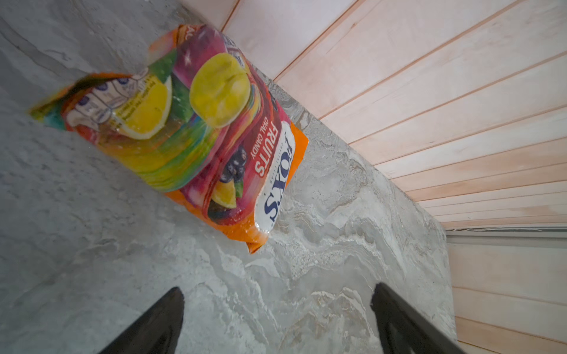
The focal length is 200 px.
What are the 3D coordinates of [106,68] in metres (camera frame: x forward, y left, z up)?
(0.124, 0.107, 0.067)

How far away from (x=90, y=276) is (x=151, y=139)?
79 mm

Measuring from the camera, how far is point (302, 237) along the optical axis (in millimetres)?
207

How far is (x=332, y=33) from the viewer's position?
168 millimetres

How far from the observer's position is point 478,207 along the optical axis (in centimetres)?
44.1

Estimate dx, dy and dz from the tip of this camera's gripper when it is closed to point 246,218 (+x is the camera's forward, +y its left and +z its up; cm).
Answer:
(3.5, 2.0, 2.9)

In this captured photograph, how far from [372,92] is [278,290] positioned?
0.21 m

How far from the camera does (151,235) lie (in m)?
0.12

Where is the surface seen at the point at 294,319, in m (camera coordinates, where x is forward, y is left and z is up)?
(0.185, -0.016, -0.119)

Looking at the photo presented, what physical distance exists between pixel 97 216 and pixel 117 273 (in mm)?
32

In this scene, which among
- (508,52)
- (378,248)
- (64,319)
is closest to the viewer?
(64,319)

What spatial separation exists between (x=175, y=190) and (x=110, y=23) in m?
0.12

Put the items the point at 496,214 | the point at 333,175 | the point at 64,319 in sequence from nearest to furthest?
the point at 64,319 → the point at 333,175 → the point at 496,214

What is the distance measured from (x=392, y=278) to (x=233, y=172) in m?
0.33

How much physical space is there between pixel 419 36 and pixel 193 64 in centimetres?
17.9

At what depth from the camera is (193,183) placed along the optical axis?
0.351 feet

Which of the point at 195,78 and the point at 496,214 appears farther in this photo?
the point at 496,214

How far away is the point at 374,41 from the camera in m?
0.17

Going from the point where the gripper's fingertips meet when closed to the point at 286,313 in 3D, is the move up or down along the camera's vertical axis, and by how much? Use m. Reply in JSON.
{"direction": "down", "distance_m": 0.060}

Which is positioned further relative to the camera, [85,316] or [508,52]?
[508,52]

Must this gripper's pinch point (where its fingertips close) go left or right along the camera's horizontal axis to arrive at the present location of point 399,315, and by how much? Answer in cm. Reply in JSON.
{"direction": "right", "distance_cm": 4.5}

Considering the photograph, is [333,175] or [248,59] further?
[333,175]

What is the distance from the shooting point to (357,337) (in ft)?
0.80

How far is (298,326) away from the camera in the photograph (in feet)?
0.61

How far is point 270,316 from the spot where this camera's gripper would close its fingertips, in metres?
0.09

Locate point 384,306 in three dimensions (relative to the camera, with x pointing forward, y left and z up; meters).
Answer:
(0.083, -0.045, -0.048)

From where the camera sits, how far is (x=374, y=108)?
0.23 meters
